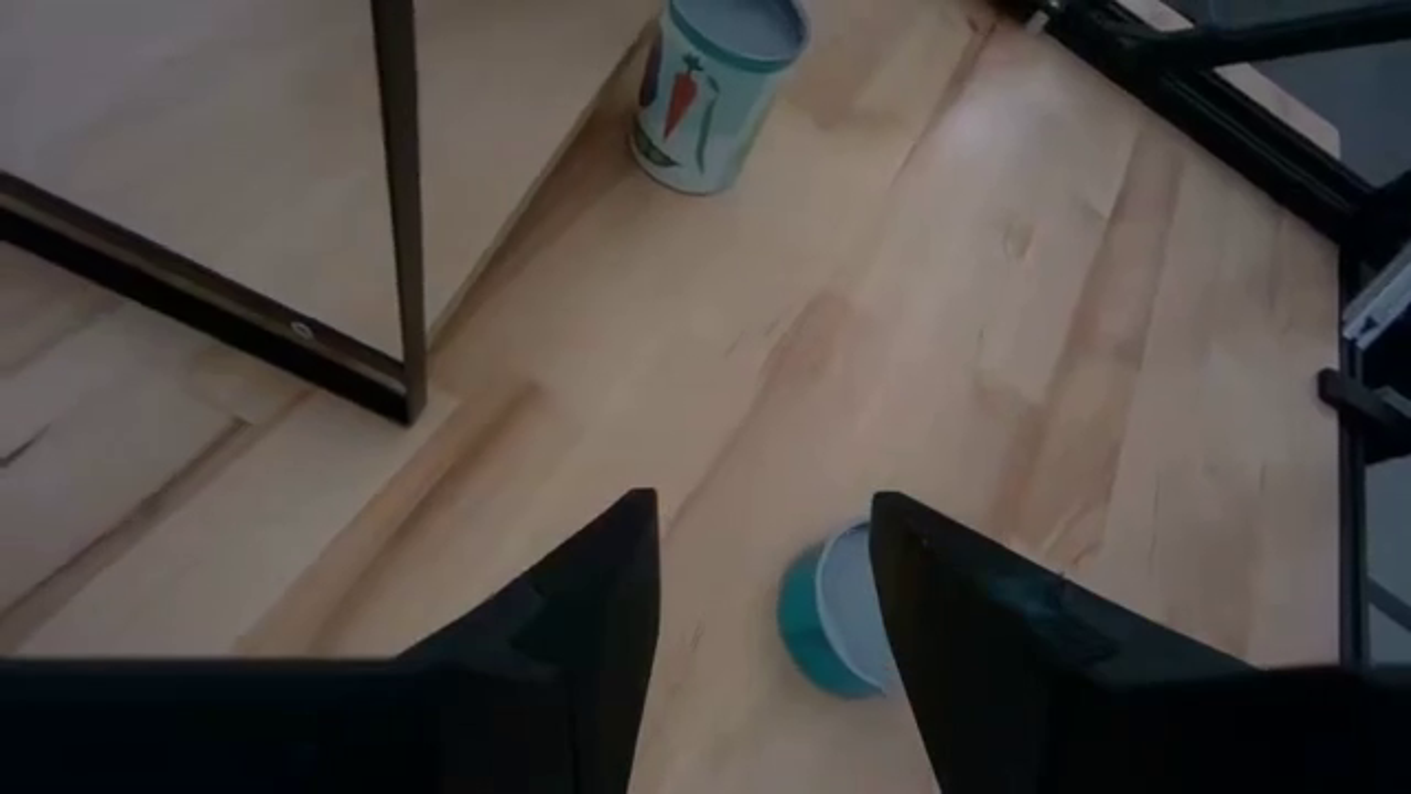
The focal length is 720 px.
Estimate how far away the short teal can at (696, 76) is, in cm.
32.7
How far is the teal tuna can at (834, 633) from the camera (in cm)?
26.4
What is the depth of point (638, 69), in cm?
38.9
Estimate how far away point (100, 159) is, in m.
0.222
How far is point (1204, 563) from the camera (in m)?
0.374
